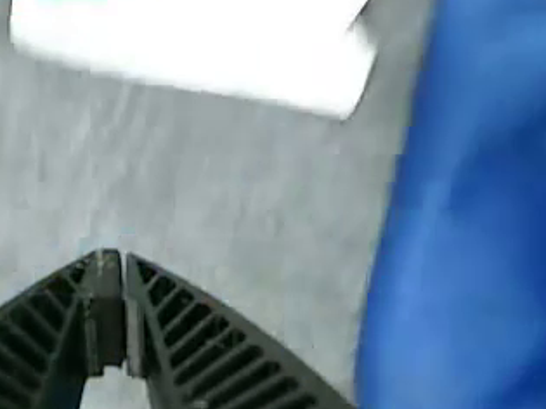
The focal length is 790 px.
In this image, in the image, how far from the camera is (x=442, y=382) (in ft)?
0.860

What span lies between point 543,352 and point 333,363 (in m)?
0.064

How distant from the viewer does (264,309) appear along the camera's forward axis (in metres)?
0.261

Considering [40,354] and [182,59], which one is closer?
[40,354]

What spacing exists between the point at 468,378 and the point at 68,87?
15.4 centimetres

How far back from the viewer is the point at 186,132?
0.242 m

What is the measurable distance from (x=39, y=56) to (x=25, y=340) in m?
0.146

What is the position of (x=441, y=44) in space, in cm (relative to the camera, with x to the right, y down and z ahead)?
(4.9, -4.8, 24.1)

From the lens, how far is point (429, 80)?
0.244 m

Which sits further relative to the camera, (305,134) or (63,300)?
(305,134)

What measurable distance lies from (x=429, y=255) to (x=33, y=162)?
12.6 centimetres

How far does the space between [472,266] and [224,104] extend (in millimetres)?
91

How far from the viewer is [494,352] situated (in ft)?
0.864

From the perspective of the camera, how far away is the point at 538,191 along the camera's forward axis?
0.255 metres

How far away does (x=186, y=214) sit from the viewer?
0.249 m

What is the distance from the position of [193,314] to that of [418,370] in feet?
0.533

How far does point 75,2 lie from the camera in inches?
8.82

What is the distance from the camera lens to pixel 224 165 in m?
0.246

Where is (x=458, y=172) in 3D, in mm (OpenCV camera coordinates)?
(55, -10, 248)

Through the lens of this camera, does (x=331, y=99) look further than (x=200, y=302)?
Yes

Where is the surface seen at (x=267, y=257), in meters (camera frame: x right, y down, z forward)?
(-0.002, 0.017, 0.257)
